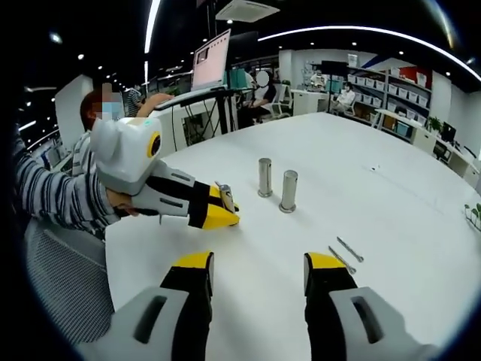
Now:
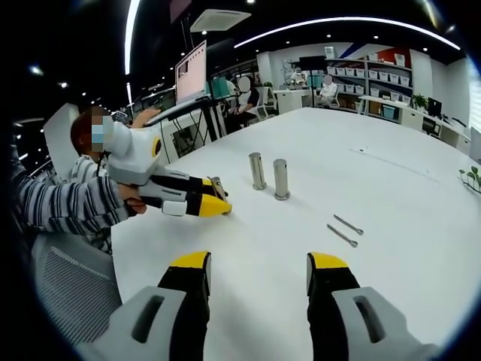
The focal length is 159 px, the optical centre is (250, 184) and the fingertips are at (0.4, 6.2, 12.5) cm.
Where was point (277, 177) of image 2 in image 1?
[285, 189]
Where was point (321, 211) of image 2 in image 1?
[325, 231]
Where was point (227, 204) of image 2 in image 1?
[235, 217]
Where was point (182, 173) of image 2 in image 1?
[186, 175]
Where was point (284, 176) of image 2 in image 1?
[293, 189]
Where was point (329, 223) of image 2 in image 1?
[331, 246]
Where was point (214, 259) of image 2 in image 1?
[216, 261]
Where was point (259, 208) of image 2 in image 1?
[264, 219]
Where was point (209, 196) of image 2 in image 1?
[215, 207]
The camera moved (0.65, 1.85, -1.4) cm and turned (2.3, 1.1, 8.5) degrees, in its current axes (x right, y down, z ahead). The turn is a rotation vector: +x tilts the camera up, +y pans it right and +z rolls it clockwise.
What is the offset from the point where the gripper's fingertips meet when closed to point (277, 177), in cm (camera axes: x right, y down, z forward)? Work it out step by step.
Match in image 1: (285, 189)
Lens distortion: small
Corrected for the turn = (285, 189) rotated by (-2.3, -1.1, -8.5) degrees = (283, 190)
Parallax in y = 190 - 177 = 13 px
Pixels from centre = 190 - 184 = 6 px
Depth = (focal length · move down - pixels from centre · move ahead) / parallax = (159 · 1.85 - 6 · (-1.4)) / 13 = (294.15 - (-8.4)) / 13 = 302.55 / 13 = 23.3 cm
Right of the camera = (x - centre x) · depth / focal length = (277 - 250) · 23.3 / 159 = 4.0 cm
Down from the camera = (y - centre y) · depth / focal length = (177 - 184) · 23.3 / 159 = -1.0 cm
From the fingertips = (right, down, depth) - fingertips = (4.0, -1.0, 23.3) - (0.4, 6.2, 12.5) = (3.6, -7.2, 10.8) cm
Is that point where the fingertips would close? no
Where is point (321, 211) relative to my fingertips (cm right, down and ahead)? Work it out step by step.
Match in image 1: (325, 231)
Lens distortion: too large to triangulate
Estimated depth ≈ 21.6 cm
Right of the camera ≈ 10.4 cm
Down from the camera ≈ 4.1 cm
From the fingertips = (right, down, depth) - fingertips = (10.4, 4.1, 21.6) - (0.4, 6.2, 12.5) = (10.0, -2.1, 9.1) cm
Is that point where the fingertips would close? no
